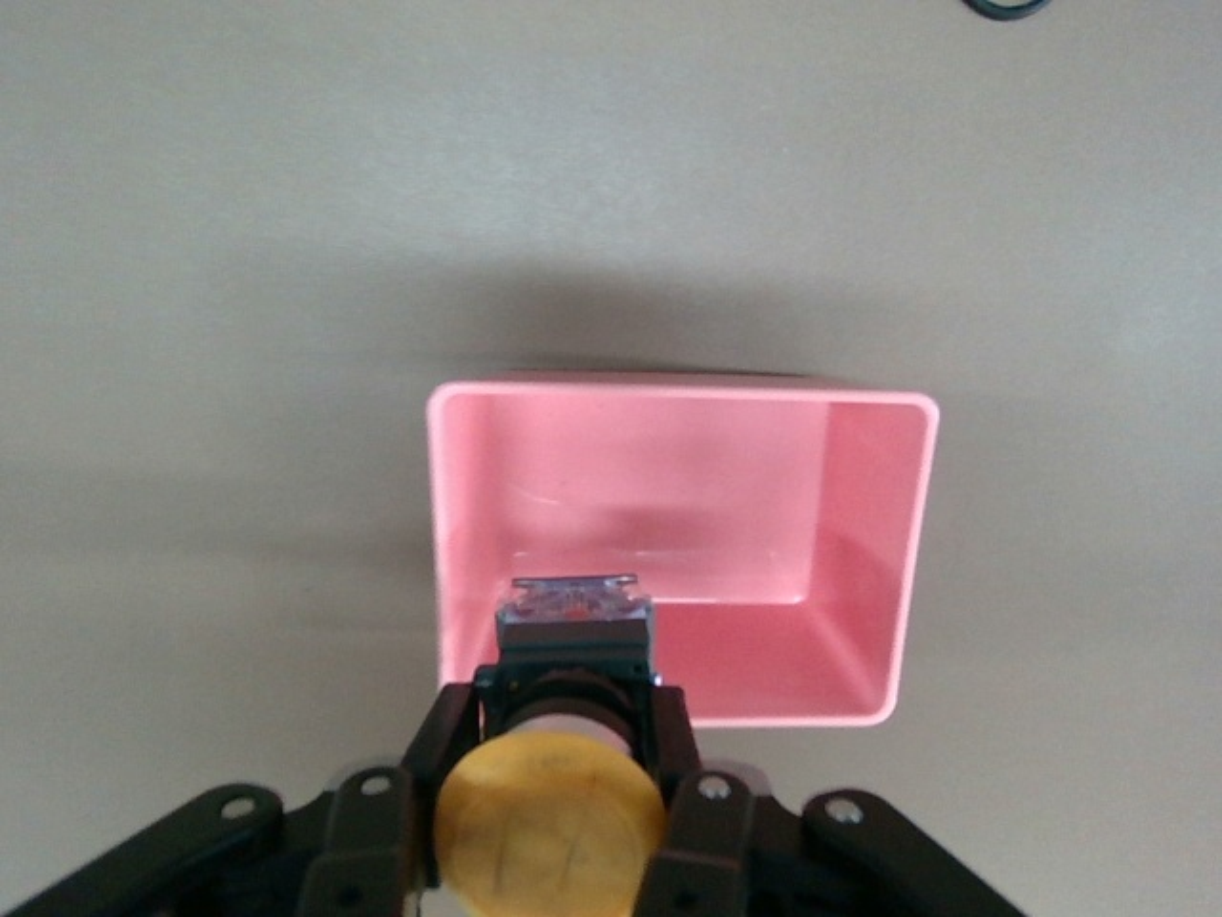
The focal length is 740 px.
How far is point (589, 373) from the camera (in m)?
0.269
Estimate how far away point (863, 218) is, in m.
0.265
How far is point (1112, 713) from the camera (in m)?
0.327
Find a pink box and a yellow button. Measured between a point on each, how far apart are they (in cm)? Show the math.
Pink box: at (760, 497), depth ≈ 29.0 cm
Yellow button: at (548, 822), depth ≈ 11.5 cm
Difference across the image ≈ 7.9 cm
Depth difference = 29.0 − 11.5 = 17.5 cm
Distance = √(difference across the image² + depth difference²) = √(7.9² + 17.5²) = 19.2 cm
